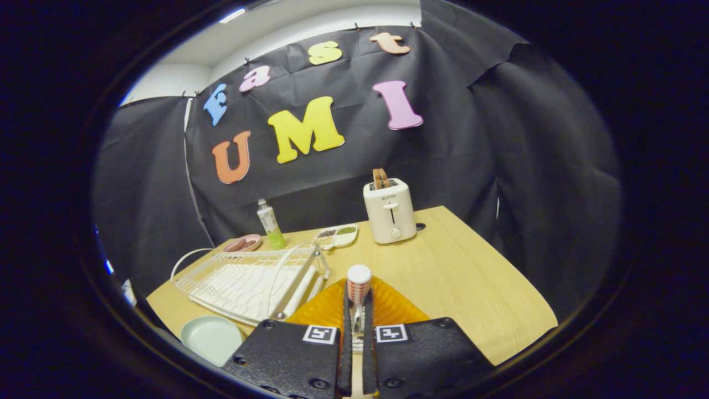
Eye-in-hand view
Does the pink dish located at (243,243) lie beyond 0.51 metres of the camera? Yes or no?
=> Yes
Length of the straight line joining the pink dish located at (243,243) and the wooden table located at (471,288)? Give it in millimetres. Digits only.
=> 907
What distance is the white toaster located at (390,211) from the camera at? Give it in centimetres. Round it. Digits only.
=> 43
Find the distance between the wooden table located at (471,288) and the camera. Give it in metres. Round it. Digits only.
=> 0.21
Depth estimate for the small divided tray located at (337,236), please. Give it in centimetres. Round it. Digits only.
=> 58
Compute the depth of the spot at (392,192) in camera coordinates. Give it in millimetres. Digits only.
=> 423
